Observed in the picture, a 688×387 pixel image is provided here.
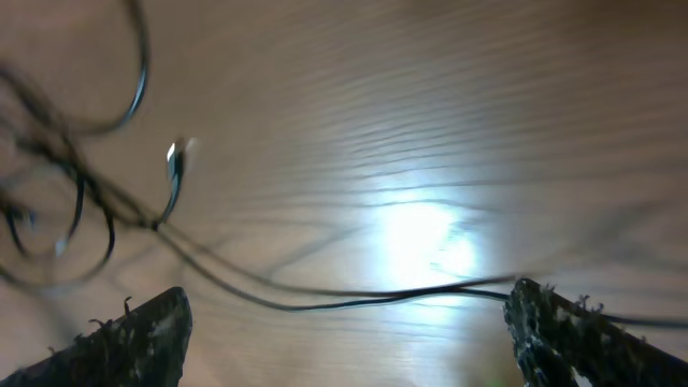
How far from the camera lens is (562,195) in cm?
18.3

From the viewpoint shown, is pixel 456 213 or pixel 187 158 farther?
pixel 187 158

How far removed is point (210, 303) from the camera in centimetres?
32.1

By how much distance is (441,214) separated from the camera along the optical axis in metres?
0.210

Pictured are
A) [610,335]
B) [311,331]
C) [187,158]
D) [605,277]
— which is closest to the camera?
[610,335]

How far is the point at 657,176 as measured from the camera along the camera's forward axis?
0.165 metres

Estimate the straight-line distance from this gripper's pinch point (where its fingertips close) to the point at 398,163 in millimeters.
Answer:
128

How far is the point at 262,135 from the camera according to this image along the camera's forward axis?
23.0cm

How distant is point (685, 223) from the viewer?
169 mm

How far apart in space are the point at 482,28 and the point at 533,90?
0.129ft

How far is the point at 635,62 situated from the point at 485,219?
10.0 cm

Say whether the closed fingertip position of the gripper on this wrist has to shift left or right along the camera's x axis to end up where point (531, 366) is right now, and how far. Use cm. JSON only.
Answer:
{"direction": "right", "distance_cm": 4.9}

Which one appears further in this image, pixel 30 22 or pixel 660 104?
pixel 30 22

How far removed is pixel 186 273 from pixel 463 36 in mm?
289

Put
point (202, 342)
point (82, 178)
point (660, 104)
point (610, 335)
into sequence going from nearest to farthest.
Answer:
point (610, 335)
point (660, 104)
point (82, 178)
point (202, 342)

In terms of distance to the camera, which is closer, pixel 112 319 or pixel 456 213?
pixel 456 213

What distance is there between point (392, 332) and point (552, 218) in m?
0.138

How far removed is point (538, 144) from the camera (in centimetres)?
17.7

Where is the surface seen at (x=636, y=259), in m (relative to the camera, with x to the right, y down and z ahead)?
(0.157, 0.036, 0.183)

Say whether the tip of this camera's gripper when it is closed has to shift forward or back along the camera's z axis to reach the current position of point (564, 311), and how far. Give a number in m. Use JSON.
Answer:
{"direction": "back", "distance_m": 0.017}

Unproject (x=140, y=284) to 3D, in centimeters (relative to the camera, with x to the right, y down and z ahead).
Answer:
(-20.1, 9.2, 34.7)

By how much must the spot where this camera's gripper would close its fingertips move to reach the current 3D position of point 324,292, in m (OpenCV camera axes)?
(-0.013, 0.042, 0.173)

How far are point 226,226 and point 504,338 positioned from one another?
215 millimetres

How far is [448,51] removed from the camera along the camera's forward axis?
17.4cm

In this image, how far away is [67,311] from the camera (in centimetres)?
42.5

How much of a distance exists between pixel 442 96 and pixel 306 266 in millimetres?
154

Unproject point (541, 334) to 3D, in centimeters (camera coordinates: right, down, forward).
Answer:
(4.9, 3.5, 8.4)
